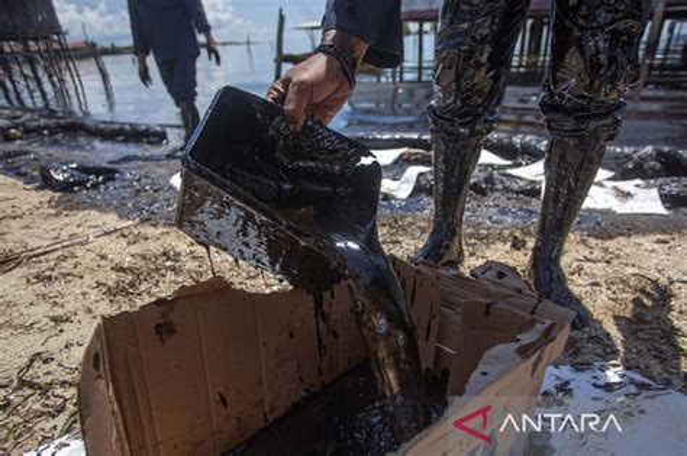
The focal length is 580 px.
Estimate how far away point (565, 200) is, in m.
1.202
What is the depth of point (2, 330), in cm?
125.8
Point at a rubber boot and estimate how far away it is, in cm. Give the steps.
Location: (563, 216)
Edge pixels: (551, 300), (574, 139)
Apparent size = √((574 − 551)² + (300 − 139)²) = 163 px
Actual size ≈ 34.0 cm
Depth = focal length × actual size / apparent size = 580 × 34.0 / 163 = 121.0 cm
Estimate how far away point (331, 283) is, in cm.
104.8
